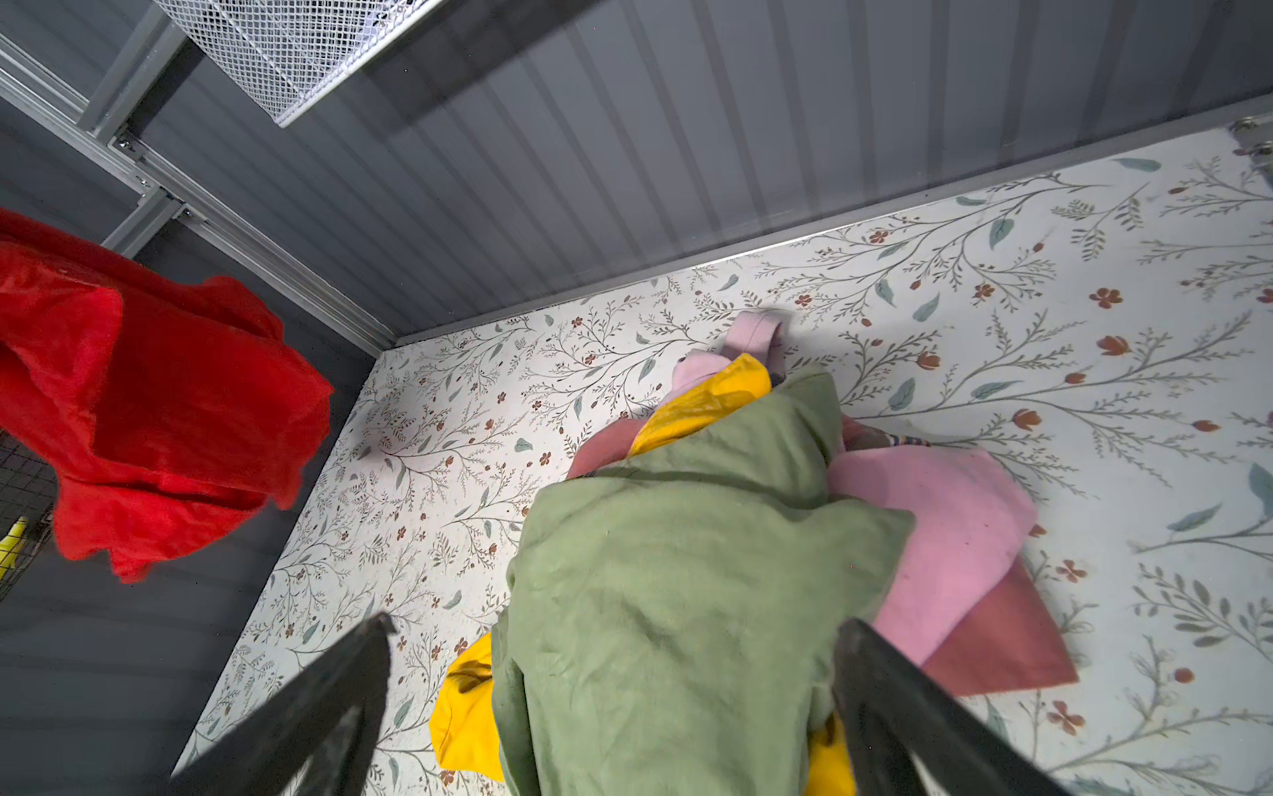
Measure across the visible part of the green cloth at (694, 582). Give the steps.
True span ~ 22.3 cm
Opposite edges: (508, 582), (890, 582)
Apparent span = 890 - 508 = 382 px
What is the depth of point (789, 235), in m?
0.516
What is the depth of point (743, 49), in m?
0.399
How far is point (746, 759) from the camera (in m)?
0.193
